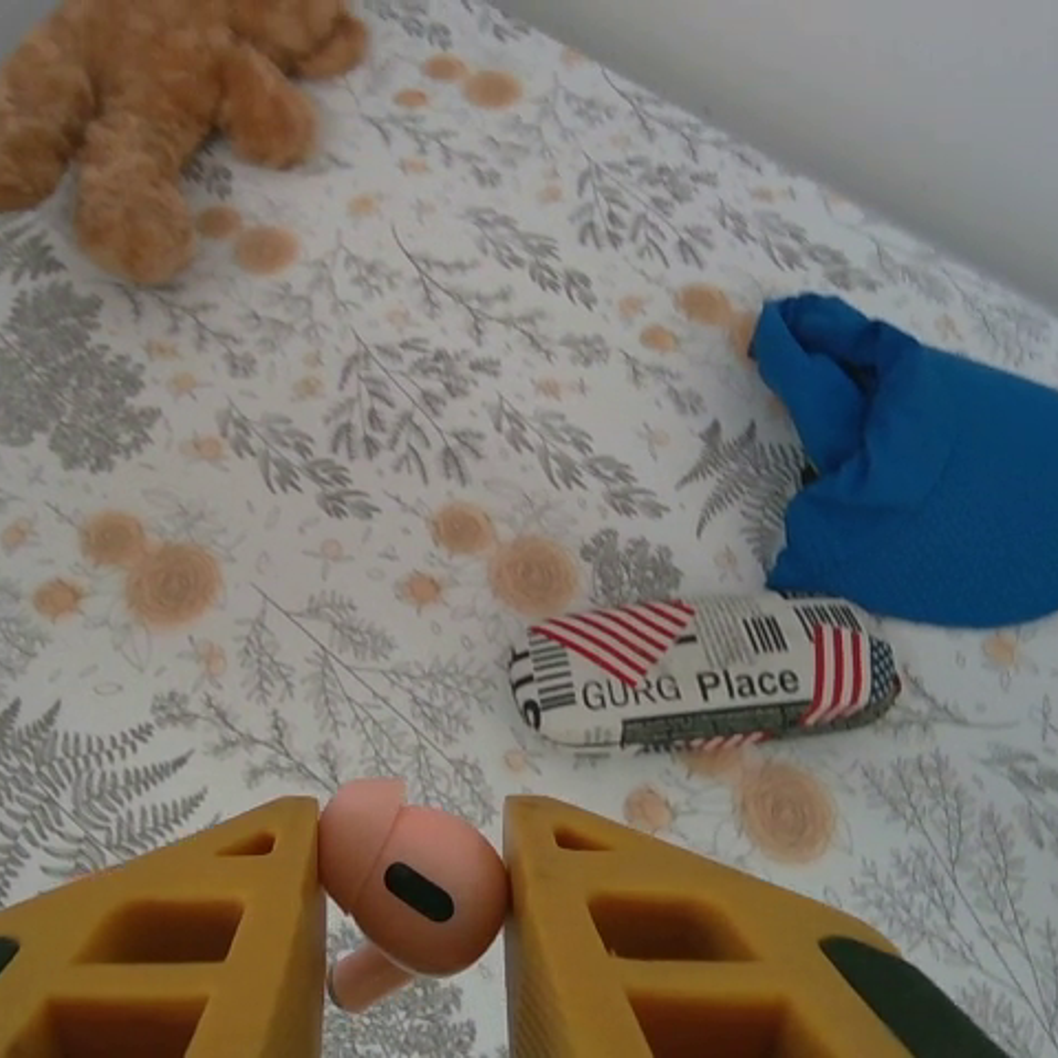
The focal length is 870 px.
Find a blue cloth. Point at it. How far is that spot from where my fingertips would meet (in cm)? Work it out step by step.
Where the fingertips would meet: pixel (415, 843), depth ≈ 9.4 cm
Blue cloth: pixel (959, 505), depth ≈ 38.5 cm
Forward = object depth − fingertip depth = 38.5 − 9.4 = 29.1 cm
Right of the fingertips ≈ 24.5 cm
Down from the fingertips ≈ -4.4 cm
Straight-line distance = √(forward² + right² + down²) = √(29.1² + 24.5² + (-4.4)²) = 38.3 cm
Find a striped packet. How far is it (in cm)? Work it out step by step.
Pixel: (728, 671)
Opposite edges: (512, 690), (892, 656)
Span in pixels = √((892 − 512)² + (690 − 656)²) = 382 px
Actual span ≈ 16.0 cm
Depth = focal length × actual span / span in pixels = 870 × 16.0 / 382 = 36.4 cm
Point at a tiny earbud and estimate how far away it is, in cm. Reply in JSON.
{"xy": [411, 871], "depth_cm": 8.4}
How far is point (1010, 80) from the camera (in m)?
0.458
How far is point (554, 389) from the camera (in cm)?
46.7
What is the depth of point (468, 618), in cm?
40.7
